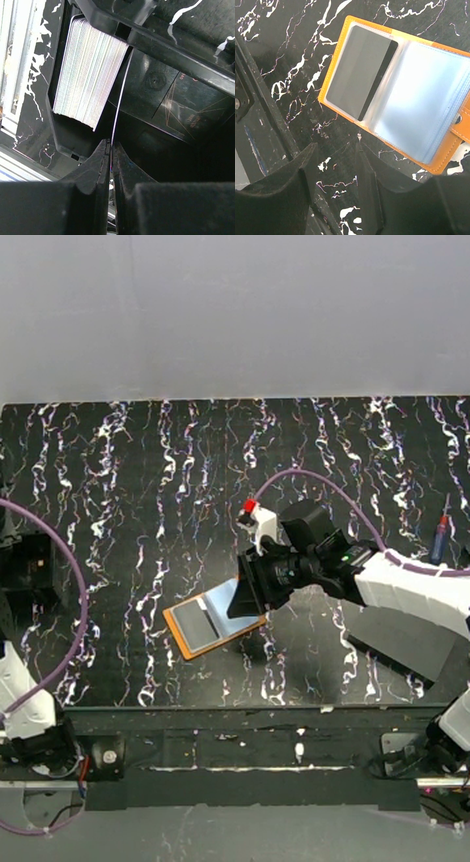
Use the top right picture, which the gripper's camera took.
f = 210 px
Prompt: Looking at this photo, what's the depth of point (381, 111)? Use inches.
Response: 8.2 inches.

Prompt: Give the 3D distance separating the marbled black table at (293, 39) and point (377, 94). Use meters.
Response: 0.157 meters.

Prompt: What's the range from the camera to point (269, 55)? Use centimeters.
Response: 31.9 centimeters.

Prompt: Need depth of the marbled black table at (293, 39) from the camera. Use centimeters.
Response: 28.8 centimeters.

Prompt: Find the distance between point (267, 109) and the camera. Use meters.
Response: 0.333 meters.

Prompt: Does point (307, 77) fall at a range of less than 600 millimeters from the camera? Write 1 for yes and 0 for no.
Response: 1

